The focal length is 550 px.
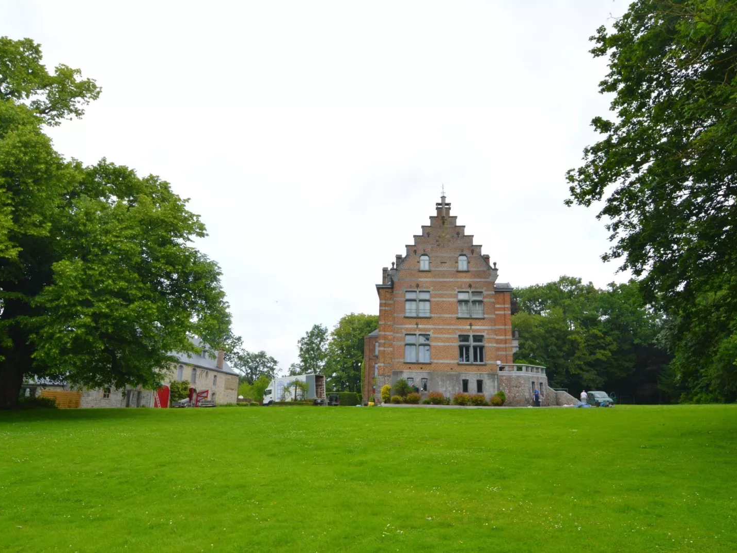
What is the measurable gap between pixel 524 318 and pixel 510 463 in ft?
199

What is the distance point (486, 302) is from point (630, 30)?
28541 mm

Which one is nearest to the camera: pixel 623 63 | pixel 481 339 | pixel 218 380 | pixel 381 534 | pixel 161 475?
pixel 381 534

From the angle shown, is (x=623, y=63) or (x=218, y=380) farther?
(x=218, y=380)

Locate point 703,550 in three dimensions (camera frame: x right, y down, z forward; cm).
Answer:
(464, 379, 775)

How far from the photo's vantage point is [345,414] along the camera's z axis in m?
26.2

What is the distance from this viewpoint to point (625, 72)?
1492cm

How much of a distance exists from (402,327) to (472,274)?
22.5 ft

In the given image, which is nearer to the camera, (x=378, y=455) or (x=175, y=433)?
(x=378, y=455)

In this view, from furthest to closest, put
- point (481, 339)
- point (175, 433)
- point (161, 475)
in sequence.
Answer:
point (481, 339) → point (175, 433) → point (161, 475)

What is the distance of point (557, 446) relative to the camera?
15.2 m

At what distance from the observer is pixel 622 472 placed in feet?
39.7

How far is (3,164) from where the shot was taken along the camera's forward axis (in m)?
21.9

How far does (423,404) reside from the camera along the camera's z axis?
39090 millimetres

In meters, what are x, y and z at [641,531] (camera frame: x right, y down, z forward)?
(4.15, 3.88, 8.50)

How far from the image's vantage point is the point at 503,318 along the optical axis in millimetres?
42122

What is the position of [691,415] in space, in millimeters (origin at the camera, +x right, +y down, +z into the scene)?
(14237, 6112, 24631)

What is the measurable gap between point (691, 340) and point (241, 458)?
1437 cm

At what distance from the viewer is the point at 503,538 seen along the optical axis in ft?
27.3

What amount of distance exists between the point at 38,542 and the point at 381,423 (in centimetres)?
1414

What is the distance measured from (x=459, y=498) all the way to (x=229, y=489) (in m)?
4.57

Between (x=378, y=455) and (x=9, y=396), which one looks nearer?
(x=378, y=455)

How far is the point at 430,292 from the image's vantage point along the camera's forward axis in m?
43.0
